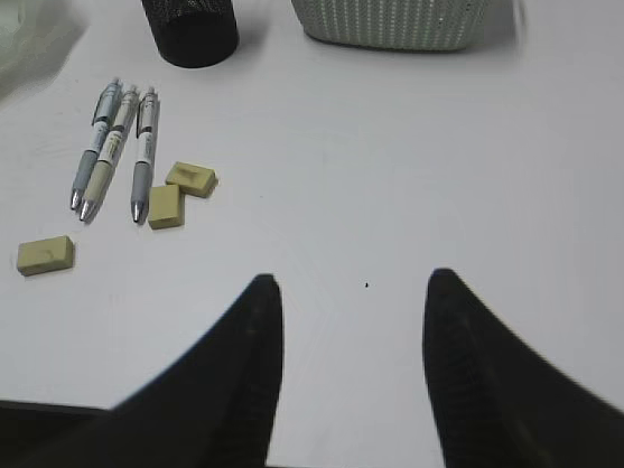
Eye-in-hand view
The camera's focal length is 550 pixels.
1. How wide is the eraser located at x=166, y=206, so I know how far to open the claw?
22 mm
2. Work out whether the eraser located at x=166, y=206 or the basket located at x=393, y=0 is the more distant one.
the basket
3. I want to know how far the pens located at x=112, y=155 is from the camera.
422 mm
